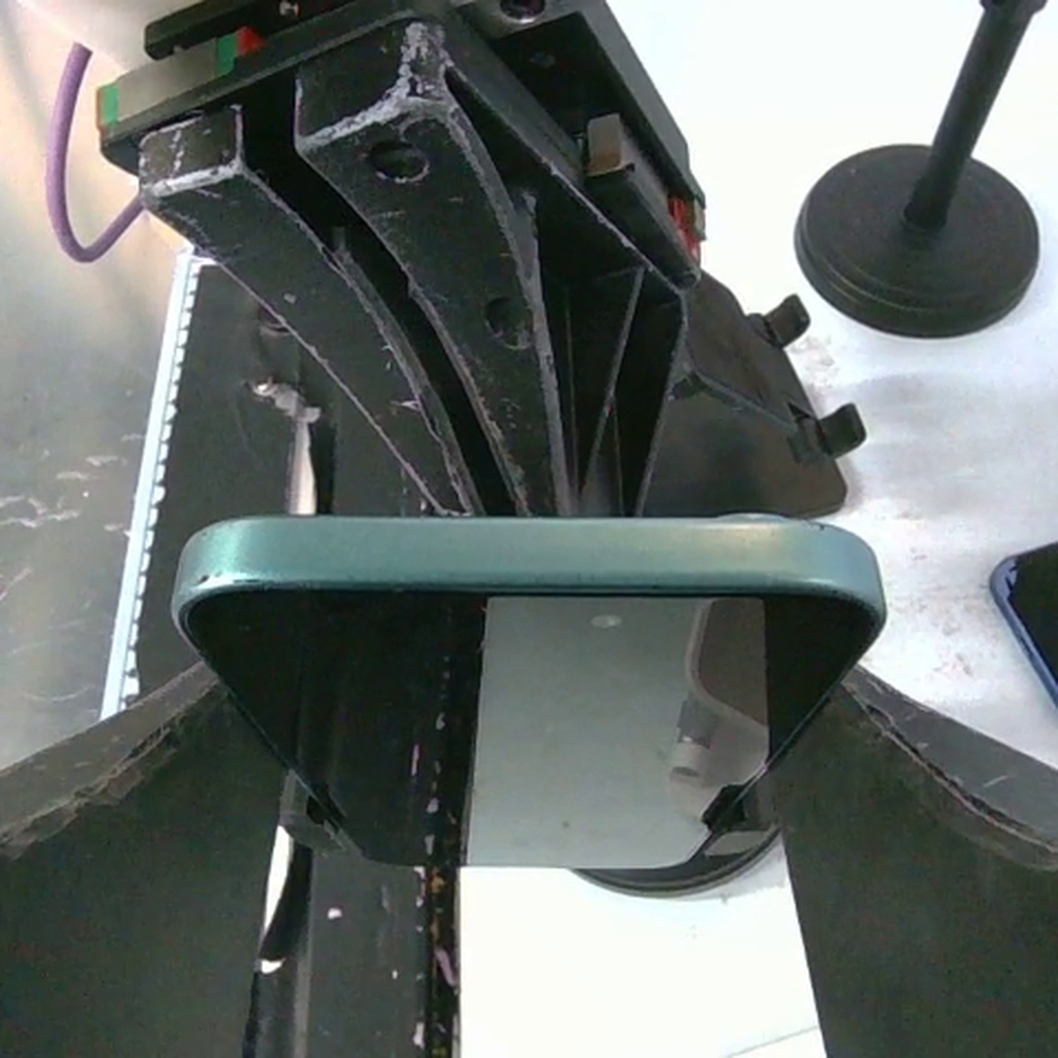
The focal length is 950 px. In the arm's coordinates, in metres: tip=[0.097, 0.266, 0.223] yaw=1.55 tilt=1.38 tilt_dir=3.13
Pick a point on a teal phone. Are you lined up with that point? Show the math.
Teal phone: pixel (527, 684)
Spot straight below the gripper: (568, 869)
Error right in the image ≈ 0.002 m
Error up in the image ≈ -0.020 m, ignoring height (the point only appears above the landing spot because of the viewpoint)
Image right, in the arm's axes = (cos(yaw), sin(yaw)) = (cos(1.55), sin(1.55)) = (0.021, 1.000)
Image up, in the arm's axes = (-sin(yaw), cos(yaw)) = (-1.000, 0.021)
Move = error right * image right + error up * image up = 0.002 * (0.021, 1.000) + (-0.020) * (-1.000, 0.021) = (0.020, 0.002) m
Target = tip + move = (0.097, 0.266) + (0.020, 0.002) = (0.117, 0.268) m
Length of the move = sqrt(0.020^2 + 0.002^2) = 0.02010 m
Lined up (within 0.02 m)? 0.02010 >= 0.02, so no
